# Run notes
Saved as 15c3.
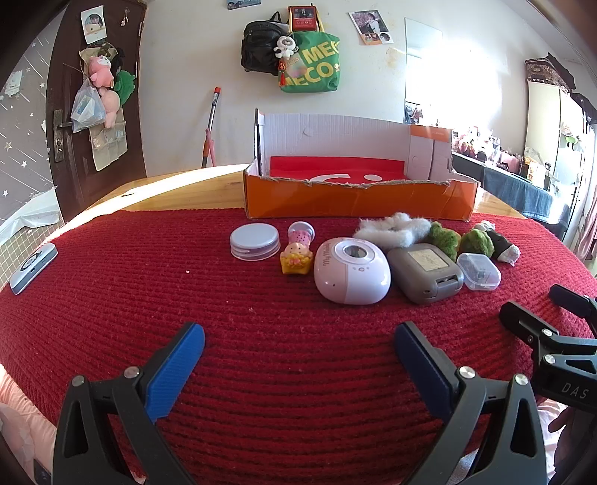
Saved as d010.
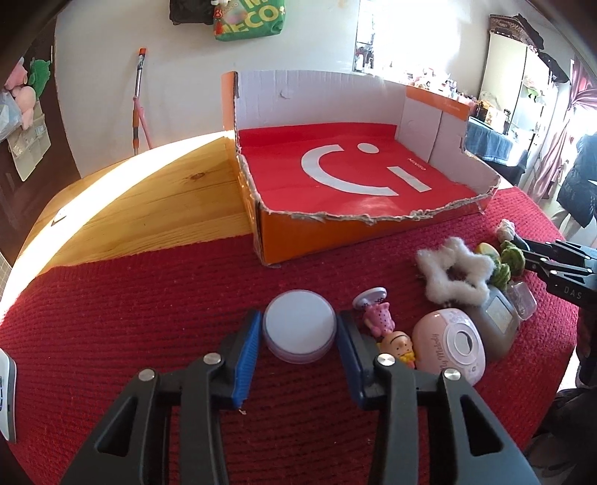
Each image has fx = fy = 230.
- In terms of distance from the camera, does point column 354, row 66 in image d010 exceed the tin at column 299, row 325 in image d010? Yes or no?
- Yes.
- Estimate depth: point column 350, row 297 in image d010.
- ~140 mm.
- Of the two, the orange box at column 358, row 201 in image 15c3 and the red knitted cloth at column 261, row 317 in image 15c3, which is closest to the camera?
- The red knitted cloth.
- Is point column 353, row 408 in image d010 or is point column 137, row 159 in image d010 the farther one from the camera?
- Point column 137, row 159 in image d010.
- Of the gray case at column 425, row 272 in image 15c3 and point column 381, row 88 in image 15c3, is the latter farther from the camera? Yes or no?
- Yes.
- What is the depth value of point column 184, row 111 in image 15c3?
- ~1089 mm.
